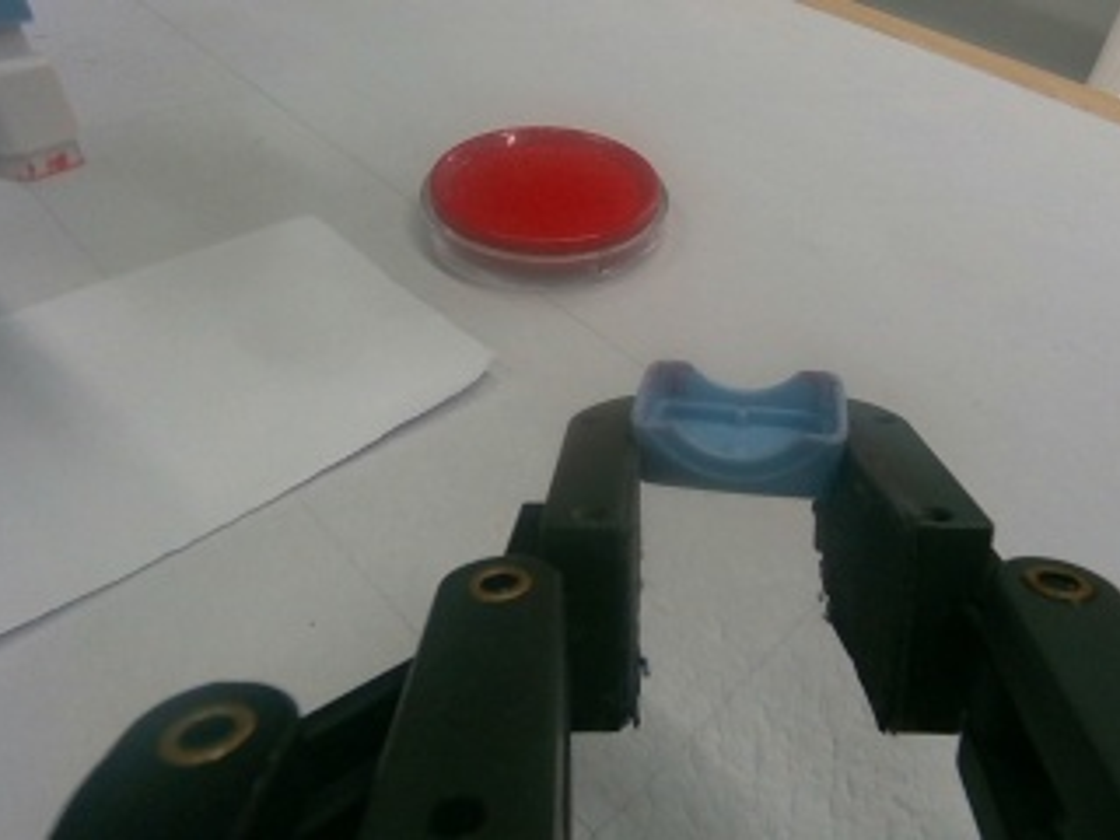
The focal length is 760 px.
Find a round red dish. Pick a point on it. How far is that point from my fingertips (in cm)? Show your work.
Where the fingertips would meet: pixel (724, 463), depth ≈ 11.2 cm
Round red dish: pixel (547, 194), depth ≈ 24.7 cm
Forward = object depth - fingertip depth = 24.7 - 11.2 = 13.5 cm
Right of the fingertips ≈ -4.7 cm
Down from the fingertips ≈ -8.0 cm
Distance = sqrt(forward^2 + right^2 + down^2) = sqrt(13.5^2 + (-4.7)^2 + (-8.0)^2) = 16.4 cm
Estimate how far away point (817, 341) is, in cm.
22.9
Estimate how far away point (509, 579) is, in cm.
6.3
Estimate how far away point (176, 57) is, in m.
0.322
